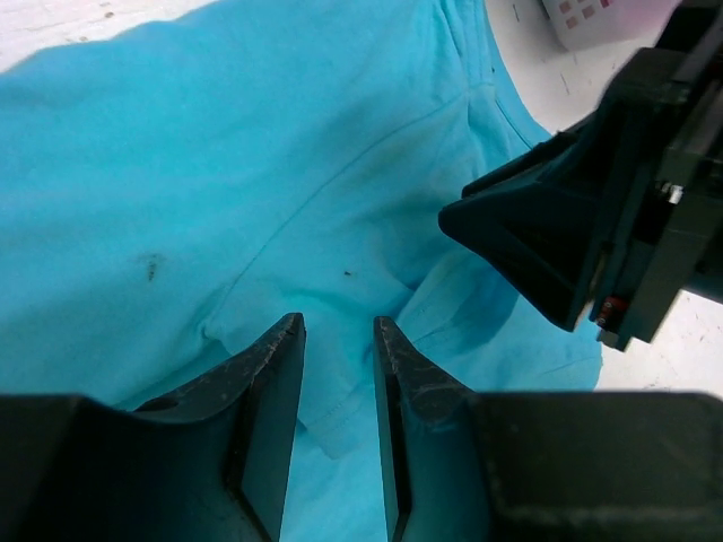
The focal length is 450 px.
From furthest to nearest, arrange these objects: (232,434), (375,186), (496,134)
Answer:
(496,134) → (375,186) → (232,434)

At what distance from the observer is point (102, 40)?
177mm

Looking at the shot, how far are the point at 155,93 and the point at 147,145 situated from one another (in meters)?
0.02

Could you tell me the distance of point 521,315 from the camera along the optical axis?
10.44 inches

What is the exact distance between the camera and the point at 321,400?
198 mm

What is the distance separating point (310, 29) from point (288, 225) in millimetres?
98

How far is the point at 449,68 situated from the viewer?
0.25 metres

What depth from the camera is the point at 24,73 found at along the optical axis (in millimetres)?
160

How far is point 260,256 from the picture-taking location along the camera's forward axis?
19.1 centimetres

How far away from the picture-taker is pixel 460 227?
0.666 ft

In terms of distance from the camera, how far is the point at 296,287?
0.20 metres

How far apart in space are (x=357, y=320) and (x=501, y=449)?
0.18m

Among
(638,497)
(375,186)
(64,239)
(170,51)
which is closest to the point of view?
(638,497)

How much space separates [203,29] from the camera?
19.1cm

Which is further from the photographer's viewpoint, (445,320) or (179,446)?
(445,320)

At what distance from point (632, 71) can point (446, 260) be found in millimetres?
134

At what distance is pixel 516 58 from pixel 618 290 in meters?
0.20

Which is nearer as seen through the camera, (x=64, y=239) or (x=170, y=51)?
(x=64, y=239)

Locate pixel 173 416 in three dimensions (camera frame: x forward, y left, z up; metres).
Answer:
(0.065, 0.027, -0.021)

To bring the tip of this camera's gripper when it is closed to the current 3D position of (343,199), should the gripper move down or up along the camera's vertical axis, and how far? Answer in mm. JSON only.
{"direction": "up", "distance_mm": 53}

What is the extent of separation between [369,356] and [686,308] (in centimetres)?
29.9

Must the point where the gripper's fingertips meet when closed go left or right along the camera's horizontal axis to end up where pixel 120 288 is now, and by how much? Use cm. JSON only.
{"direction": "left", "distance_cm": 8.3}

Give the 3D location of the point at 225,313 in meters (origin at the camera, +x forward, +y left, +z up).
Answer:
(0.182, 0.052, -0.016)

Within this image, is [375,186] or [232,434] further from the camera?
[375,186]

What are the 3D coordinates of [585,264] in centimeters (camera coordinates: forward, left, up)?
(14.6, -7.7, 0.3)

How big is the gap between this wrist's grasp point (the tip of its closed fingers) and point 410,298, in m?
0.08

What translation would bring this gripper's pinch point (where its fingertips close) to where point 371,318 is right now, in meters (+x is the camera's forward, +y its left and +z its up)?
(0.064, -0.014, -0.004)
